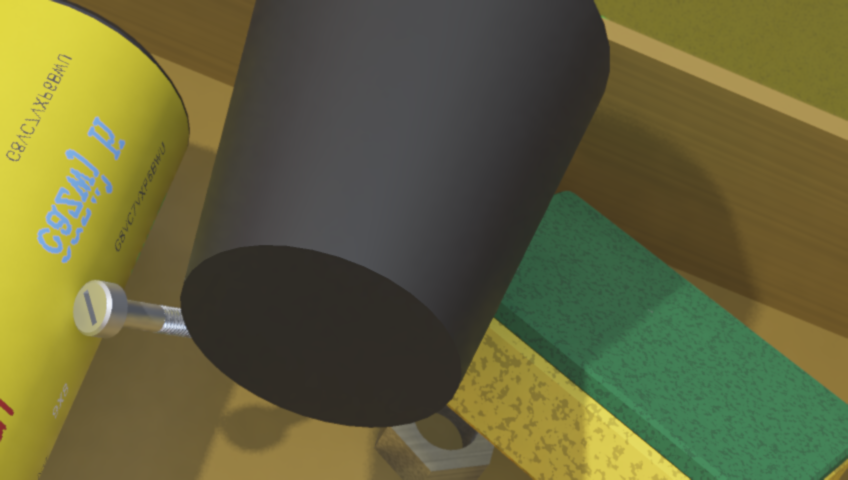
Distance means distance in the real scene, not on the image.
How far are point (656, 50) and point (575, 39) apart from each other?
0.063 metres

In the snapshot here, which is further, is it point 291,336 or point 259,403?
point 259,403

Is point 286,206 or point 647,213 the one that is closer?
point 286,206

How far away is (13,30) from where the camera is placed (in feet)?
1.209

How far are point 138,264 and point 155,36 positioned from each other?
0.215 feet

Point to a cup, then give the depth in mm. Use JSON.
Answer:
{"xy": [383, 193], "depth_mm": 314}

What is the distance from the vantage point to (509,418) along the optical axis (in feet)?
1.266

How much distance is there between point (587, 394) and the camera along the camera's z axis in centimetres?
37.4

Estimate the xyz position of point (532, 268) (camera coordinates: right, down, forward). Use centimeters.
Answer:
(2.5, 0.7, 39.6)

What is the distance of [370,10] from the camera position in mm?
335

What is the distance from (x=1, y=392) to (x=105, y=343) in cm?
7.7

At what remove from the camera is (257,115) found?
33.2 centimetres

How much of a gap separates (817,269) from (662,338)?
8.0 cm

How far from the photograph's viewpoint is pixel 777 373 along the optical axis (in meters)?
0.404

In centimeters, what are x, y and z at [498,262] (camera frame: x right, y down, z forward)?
(1.4, 0.4, 33.0)

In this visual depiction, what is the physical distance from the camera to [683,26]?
1.605 meters

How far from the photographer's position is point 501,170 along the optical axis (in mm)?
331

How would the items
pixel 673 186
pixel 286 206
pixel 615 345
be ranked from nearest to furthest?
pixel 286 206 < pixel 615 345 < pixel 673 186
